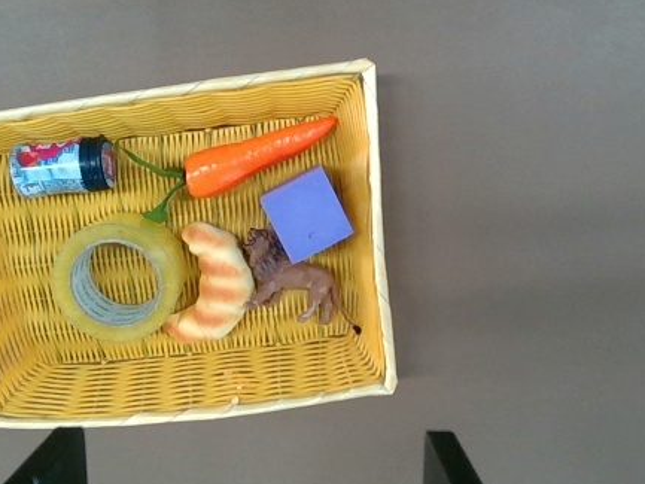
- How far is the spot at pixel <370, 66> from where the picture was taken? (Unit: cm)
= 46.1
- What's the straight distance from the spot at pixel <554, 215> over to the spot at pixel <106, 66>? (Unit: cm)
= 44.0
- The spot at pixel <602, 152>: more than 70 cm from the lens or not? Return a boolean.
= False
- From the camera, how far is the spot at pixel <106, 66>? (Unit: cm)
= 51.1
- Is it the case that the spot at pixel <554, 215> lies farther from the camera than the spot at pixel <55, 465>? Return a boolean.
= True
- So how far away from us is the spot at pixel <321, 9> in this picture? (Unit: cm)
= 50.7
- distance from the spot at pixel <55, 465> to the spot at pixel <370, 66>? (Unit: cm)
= 39.6
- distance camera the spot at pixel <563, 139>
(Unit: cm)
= 54.1
